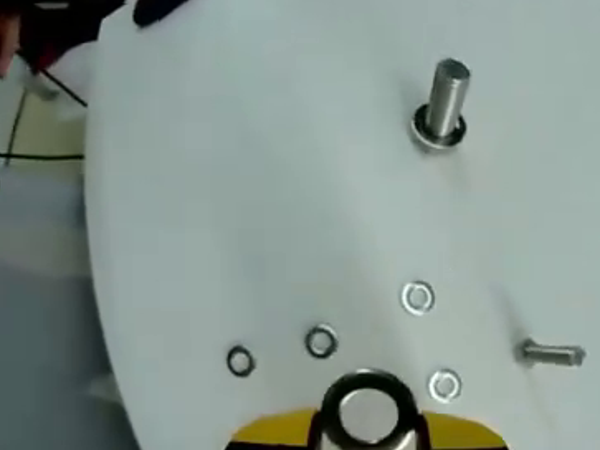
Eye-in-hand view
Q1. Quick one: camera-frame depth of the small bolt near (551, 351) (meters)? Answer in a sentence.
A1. That's 0.131 m.

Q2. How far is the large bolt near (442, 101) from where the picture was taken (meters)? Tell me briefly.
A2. 0.171 m.

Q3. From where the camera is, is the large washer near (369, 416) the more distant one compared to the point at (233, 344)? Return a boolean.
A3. False

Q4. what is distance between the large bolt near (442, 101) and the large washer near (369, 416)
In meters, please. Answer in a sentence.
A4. The distance is about 0.179 m.

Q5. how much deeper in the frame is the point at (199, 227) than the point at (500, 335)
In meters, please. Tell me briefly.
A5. Approximately 0.061 m.

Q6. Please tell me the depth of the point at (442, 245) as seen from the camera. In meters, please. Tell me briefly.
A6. Approximately 0.193 m.

